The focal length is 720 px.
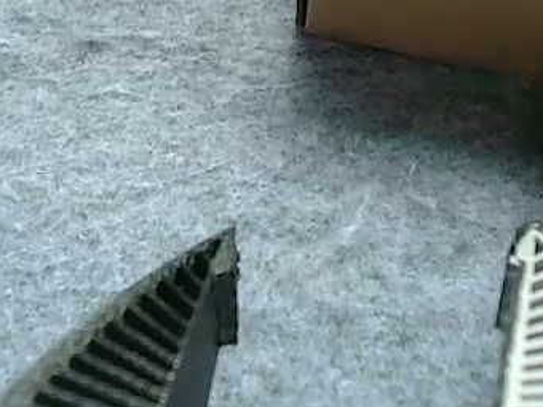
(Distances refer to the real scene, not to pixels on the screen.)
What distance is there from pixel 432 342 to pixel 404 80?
0.240ft

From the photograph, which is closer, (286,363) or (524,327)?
(524,327)

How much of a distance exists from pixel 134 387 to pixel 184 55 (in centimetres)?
12.8

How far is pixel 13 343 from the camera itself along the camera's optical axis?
0.570ft

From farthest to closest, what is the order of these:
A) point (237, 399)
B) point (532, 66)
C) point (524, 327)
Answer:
point (532, 66), point (237, 399), point (524, 327)

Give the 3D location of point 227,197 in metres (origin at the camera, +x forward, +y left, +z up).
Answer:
(0.188, 0.011, 0.002)

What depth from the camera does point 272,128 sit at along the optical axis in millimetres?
196

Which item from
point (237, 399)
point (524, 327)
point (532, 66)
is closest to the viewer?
point (524, 327)

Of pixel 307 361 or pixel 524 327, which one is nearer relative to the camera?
pixel 524 327

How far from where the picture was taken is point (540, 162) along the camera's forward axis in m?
0.193

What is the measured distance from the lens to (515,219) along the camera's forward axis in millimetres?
187

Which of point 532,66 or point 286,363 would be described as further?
point 532,66

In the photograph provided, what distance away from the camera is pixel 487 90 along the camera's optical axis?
202 millimetres

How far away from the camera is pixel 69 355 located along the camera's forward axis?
98 millimetres

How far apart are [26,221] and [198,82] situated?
0.194 ft

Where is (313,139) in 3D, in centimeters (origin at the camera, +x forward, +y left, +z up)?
(19.5, -1.2, 1.7)

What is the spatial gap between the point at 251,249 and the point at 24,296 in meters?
0.056

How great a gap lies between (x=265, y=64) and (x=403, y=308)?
0.256ft

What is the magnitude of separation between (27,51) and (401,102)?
107 millimetres

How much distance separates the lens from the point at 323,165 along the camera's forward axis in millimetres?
192

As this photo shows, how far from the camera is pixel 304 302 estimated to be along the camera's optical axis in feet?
0.584

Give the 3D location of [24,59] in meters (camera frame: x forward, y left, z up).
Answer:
(0.203, 0.070, 0.041)

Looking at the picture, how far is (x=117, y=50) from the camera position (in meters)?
0.205
